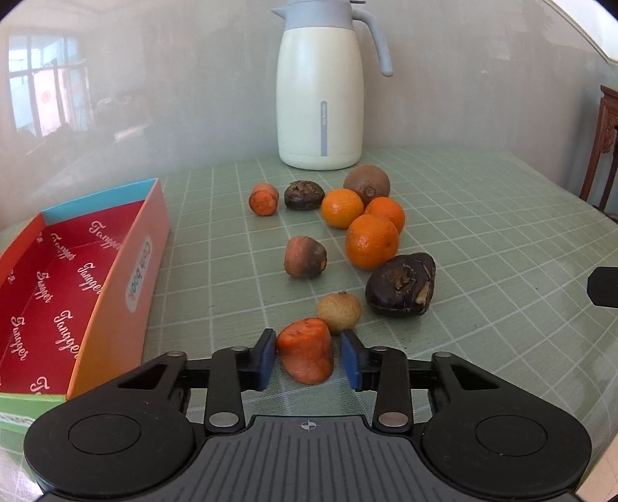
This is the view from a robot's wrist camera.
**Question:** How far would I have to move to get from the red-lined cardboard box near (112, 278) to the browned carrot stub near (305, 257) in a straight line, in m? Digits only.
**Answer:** 0.130

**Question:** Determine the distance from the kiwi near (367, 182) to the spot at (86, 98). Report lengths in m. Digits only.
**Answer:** 0.494

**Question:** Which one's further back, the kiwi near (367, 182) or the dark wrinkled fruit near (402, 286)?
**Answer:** kiwi

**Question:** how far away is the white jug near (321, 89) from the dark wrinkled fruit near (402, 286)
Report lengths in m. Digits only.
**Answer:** 0.294

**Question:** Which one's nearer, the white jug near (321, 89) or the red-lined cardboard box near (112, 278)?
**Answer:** red-lined cardboard box

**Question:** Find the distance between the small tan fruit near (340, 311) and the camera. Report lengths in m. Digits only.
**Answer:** 0.169

